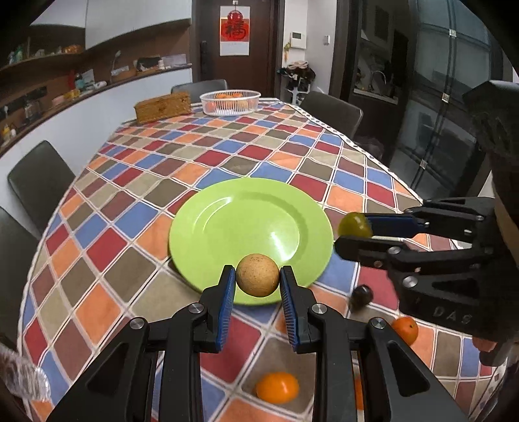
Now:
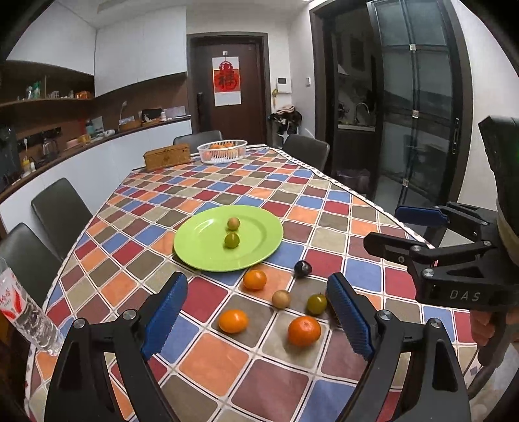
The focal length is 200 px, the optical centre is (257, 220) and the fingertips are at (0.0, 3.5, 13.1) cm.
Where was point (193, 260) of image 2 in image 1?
[198, 272]
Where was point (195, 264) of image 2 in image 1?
[199, 281]
